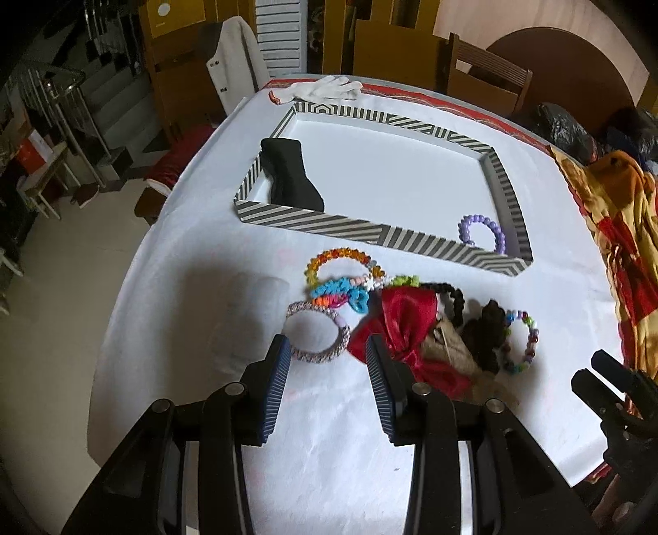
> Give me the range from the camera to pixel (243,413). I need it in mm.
69 mm
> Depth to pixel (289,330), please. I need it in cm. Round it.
21 cm
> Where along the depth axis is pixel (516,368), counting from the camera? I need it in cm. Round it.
19 cm
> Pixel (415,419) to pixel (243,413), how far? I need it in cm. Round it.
6 cm
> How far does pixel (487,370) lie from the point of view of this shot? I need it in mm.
183 mm
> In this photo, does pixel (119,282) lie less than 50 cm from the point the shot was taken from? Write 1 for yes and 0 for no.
0
